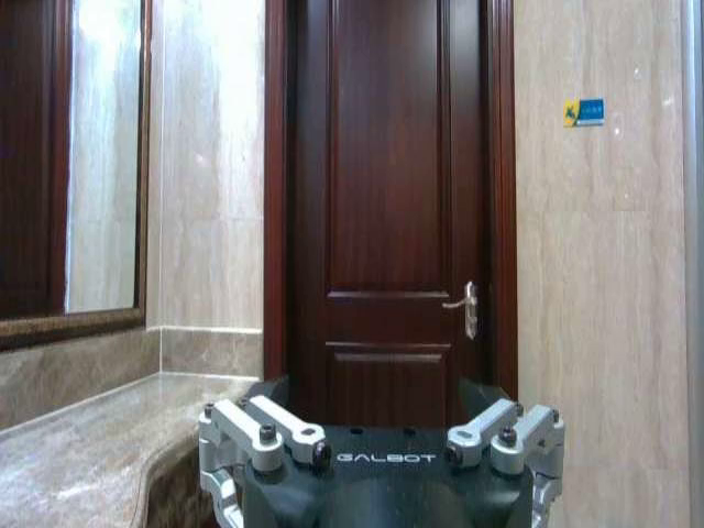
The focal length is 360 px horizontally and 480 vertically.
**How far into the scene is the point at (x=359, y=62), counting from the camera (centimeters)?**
135.0 cm

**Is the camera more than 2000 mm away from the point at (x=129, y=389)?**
No

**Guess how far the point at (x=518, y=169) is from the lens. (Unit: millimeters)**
1174 mm

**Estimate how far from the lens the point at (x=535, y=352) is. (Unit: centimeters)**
114.2 cm

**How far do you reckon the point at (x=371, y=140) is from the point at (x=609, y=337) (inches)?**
36.9 in

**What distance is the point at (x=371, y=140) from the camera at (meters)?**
1.331 m

